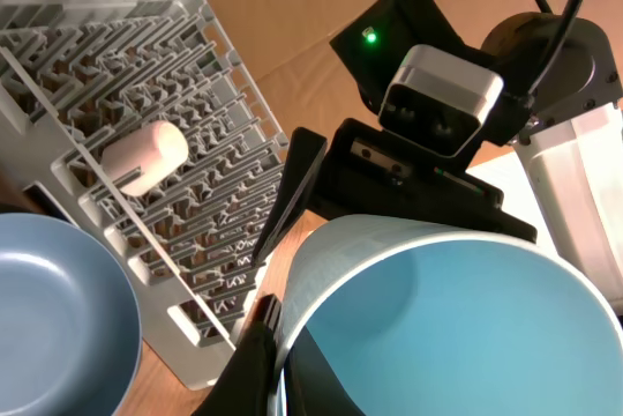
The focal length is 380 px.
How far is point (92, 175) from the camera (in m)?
0.375
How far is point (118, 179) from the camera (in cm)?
42.2
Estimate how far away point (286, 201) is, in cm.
20.0
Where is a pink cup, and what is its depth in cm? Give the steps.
Location: (147, 156)
Edges: (130, 133), (161, 179)
Apparent size = √((161 − 130)² + (179 − 133)²) = 55 px
Actual size ≈ 6.3 cm
Depth = focal length × actual size / apparent size = 380 × 6.3 / 55 = 43.5 cm
